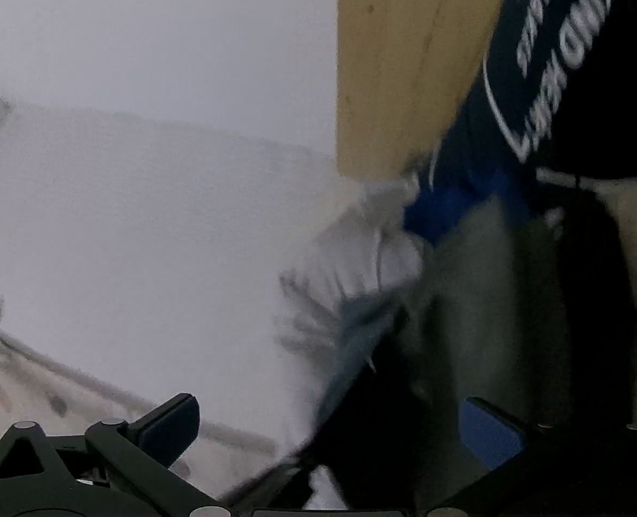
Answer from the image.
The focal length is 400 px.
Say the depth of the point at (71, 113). ~149.8 cm.
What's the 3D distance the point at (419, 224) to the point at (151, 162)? ~109.0 cm.
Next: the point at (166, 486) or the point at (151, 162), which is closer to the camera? The point at (166, 486).
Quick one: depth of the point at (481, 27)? ~55.7 cm.
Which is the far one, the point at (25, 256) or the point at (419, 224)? The point at (25, 256).
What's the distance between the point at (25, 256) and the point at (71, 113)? ~66.2 cm.
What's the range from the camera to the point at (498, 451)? ~9.0 cm.
